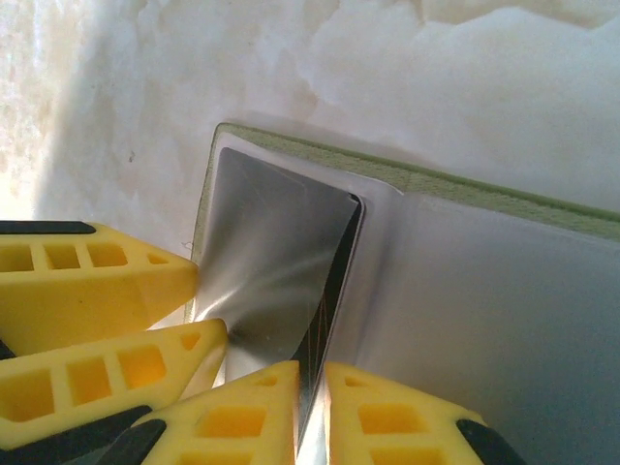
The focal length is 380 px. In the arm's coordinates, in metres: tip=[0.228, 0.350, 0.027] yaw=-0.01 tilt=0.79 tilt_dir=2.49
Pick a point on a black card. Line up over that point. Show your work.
Black card: at (340, 281)
Going straight down, the gripper lands at: (344, 364)
Gap right in the image ≈ 0.002 m
Gap up in the image ≈ 0.024 m
Image right, in the arm's axes = (cos(yaw), sin(yaw)) = (cos(-0.01), sin(-0.01)) = (1.000, -0.010)
Image up, in the arm's axes = (-sin(yaw), cos(yaw)) = (0.010, 1.000)
Move = gap right × image right + gap up × image up = 0.002 × (1.000, -0.010) + 0.024 × (0.010, 1.000) = (0.002, 0.024) m
New position = tip + move = (0.228, 0.350) + (0.002, 0.024) = (0.230, 0.374) m
Length of the move = √(0.002² + 0.024²) = 0.024 m
Already lined up (within 0.02 m)? 0.024 ≥ 0.02, so no
